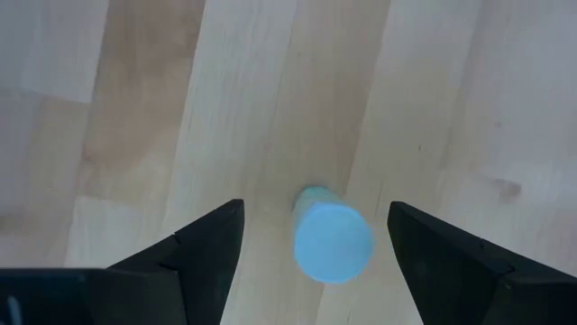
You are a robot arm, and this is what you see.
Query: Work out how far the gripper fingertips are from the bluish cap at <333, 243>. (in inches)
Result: 0.7
